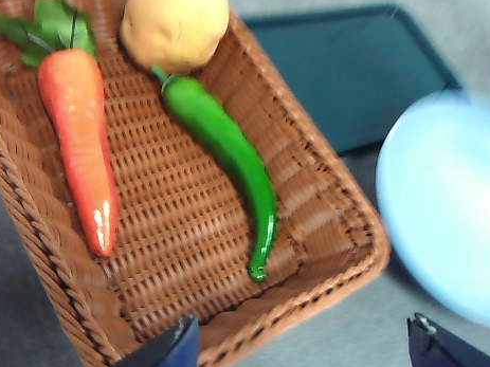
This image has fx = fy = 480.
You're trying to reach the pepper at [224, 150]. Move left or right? Left
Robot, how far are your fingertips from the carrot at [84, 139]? 233 mm
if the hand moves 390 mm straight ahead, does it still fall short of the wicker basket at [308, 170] No
